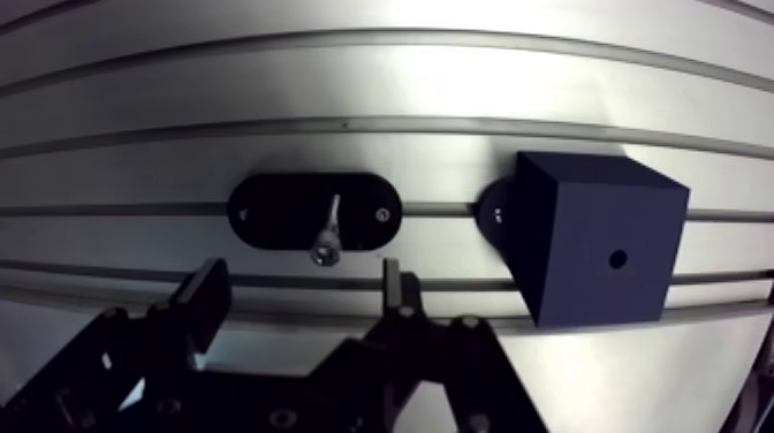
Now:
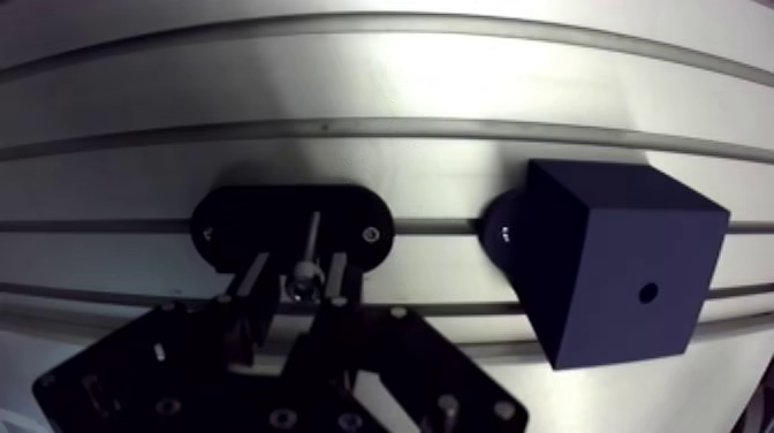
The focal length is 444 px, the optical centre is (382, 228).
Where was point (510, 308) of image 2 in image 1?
[506, 285]
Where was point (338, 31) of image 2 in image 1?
[356, 44]
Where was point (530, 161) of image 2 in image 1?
[518, 153]
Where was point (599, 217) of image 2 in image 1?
[568, 191]
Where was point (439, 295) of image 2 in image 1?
[442, 271]
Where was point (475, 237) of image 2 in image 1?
[472, 219]
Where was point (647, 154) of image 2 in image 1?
[625, 147]
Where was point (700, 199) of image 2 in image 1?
[665, 181]
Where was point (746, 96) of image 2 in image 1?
[719, 94]
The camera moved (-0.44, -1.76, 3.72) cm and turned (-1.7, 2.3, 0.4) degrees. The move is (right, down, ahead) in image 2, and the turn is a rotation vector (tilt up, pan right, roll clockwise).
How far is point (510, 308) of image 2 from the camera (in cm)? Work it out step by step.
Match in image 1: (506, 285)
Lens distortion: small
With the camera's turn undone = (506, 285) rotated by (1.7, -2.3, -0.4) degrees = (487, 270)
Shift in y = 270 - 308 = -38 px
Pixels from centre = 270 - 228 = 42 px
Depth = (focal length * move down - pixels from centre * move ahead) / shift = (444 * (-1.76) - 42 * 3.72) / (-38) = (-781.44 - 156.24) / (-38) = -937.68 / (-38) = 24.7 cm
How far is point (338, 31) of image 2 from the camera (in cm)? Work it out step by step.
Match in image 1: (356, 44)
Lens distortion: too large to triangulate
Estimated depth: about 18.6 cm
